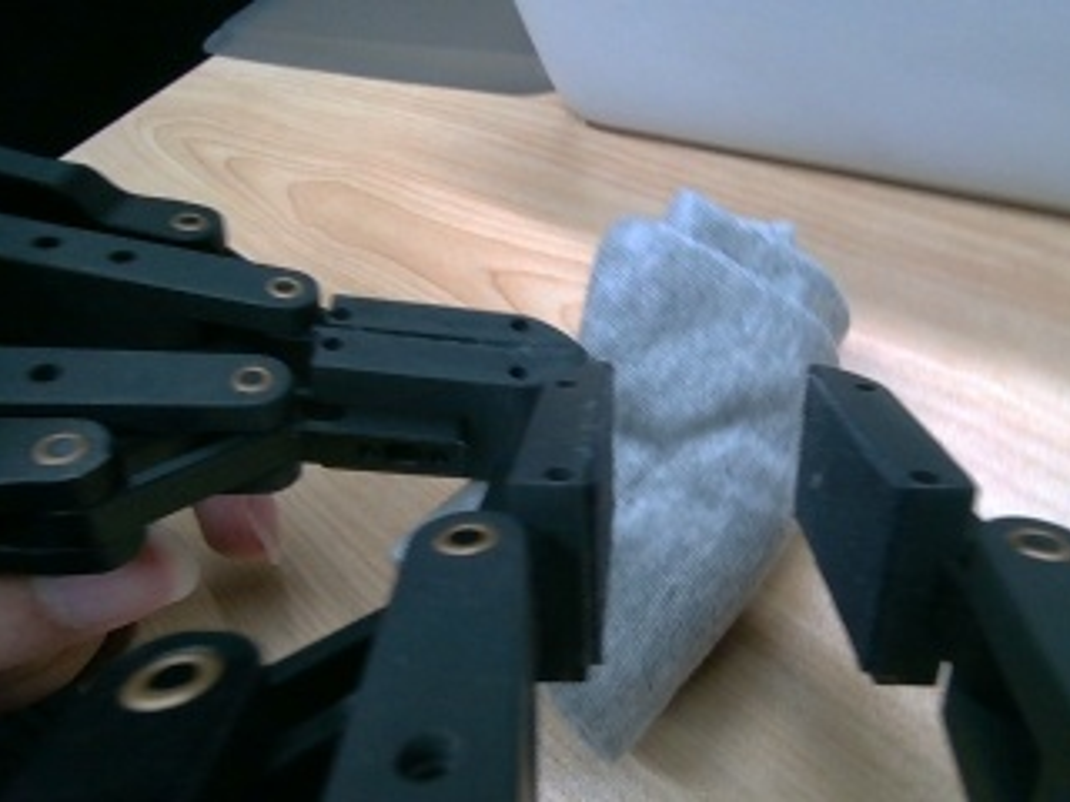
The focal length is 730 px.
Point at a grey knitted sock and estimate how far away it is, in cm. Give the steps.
Position in the image: (713, 309)
Edges: (589, 743), (743, 221)
Apparent span = √((743 − 589)² + (743 − 221)²) = 544 px
Real span ≈ 7.6 cm
Distance from the camera = focal length × real span ÷ apparent span = 730 × 7.6 ÷ 544 = 10.2 cm
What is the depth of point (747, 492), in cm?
10.2
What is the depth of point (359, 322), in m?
0.11
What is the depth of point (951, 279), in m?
0.16
